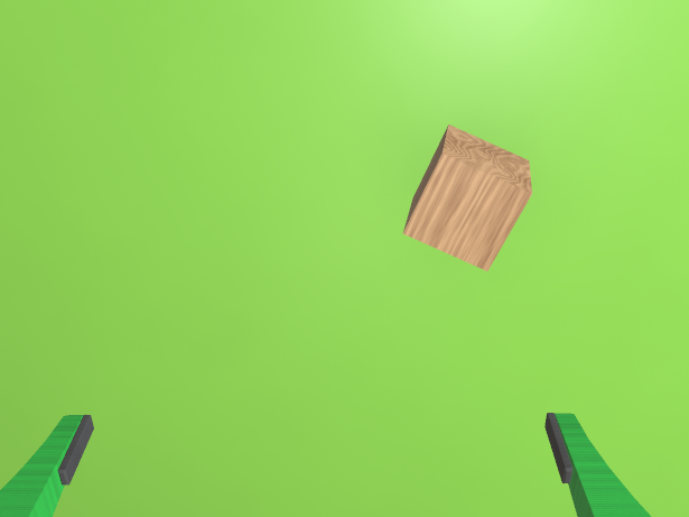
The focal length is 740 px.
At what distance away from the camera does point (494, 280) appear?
1.044 feet

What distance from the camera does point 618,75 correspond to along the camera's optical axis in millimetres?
270

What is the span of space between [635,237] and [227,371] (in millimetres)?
200

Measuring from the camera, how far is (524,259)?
31.1cm

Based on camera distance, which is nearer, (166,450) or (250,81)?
(250,81)

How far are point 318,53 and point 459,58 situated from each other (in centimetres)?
5.5

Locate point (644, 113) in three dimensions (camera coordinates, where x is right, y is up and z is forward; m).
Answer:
(0.112, 0.054, 0.275)

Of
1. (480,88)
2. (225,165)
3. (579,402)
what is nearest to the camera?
(480,88)

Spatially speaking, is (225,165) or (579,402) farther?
(579,402)

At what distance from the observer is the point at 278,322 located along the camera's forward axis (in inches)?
13.77

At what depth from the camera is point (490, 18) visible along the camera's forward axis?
27.0 centimetres

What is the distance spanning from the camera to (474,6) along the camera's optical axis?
10.59 inches

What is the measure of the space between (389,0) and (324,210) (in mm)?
91

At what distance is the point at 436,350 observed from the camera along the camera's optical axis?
340 millimetres

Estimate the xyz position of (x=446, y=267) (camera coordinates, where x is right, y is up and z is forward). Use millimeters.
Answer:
(44, -4, 320)

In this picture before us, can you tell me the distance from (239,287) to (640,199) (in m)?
0.178

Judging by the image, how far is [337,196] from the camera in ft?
1.031

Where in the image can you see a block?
[469, 197]
